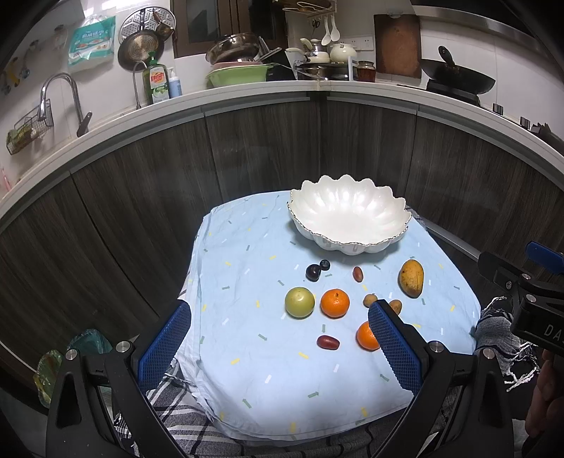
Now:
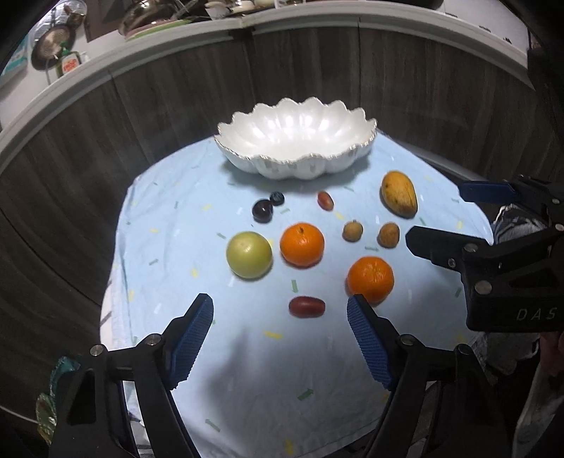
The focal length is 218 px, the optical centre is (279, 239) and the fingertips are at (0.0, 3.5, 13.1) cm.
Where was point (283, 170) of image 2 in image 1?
[334, 246]
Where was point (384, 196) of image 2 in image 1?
[400, 279]
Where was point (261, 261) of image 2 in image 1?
[307, 308]
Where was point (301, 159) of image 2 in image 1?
[348, 243]
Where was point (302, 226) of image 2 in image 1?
[338, 291]
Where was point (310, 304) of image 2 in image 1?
[330, 341]
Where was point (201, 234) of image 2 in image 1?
[265, 277]
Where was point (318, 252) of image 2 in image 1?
[344, 310]
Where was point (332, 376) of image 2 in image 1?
[333, 388]
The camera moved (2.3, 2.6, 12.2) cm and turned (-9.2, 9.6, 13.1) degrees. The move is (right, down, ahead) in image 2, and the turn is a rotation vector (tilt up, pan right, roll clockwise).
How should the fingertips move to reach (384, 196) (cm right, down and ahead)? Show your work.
Match in image 1: (400, 279)
Lens distortion: too large to triangulate
Depth ≈ 26.3 cm
Right of the camera ≈ 14.1 cm
Down from the camera ≈ -5.7 cm
Offset = (right, down, depth) - fingertips = (14.1, -5.7, 26.3) - (0.0, 3.5, 13.1) = (14.1, -9.2, 13.2) cm
If I closed now, would that point be between the fingertips? no
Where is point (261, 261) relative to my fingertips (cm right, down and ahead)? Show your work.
Match in image 1: (307, 308)
Lens distortion: too large to triangulate
Depth ≈ 21.1 cm
Right of the camera = (x - centre x) × depth / focal length = (261 - 279) × 21.1 / 218 = -1.7 cm
Down from the camera = (y - centre y) × depth / focal length = (261 - 239) × 21.1 / 218 = 2.1 cm
Offset = (right, down, depth) - fingertips = (-1.7, 2.1, 21.1) - (0.0, 3.5, 13.1) = (-1.7, -1.4, 8.0) cm
If I closed now, would that point be between the fingertips? no
